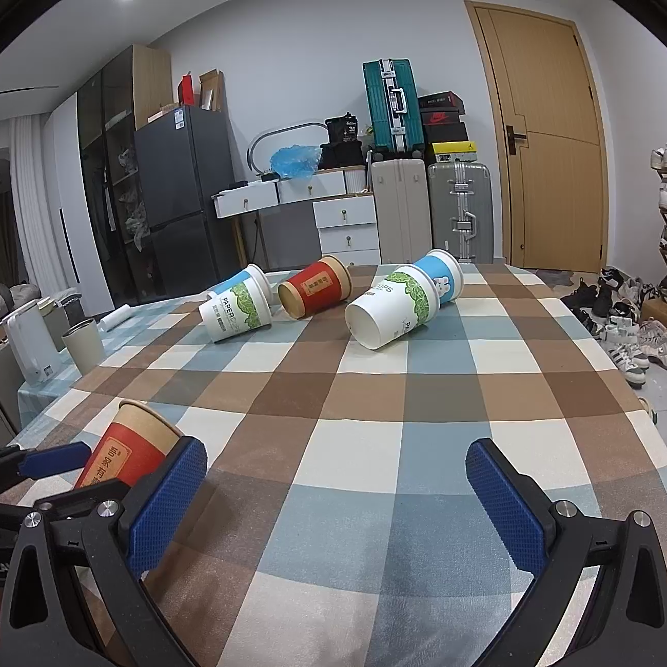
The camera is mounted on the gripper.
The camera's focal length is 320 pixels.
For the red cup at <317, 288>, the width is 6 cm.
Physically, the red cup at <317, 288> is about 10 cm in length.
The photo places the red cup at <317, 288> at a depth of 41 cm.
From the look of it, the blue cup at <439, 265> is 37 cm from the camera.
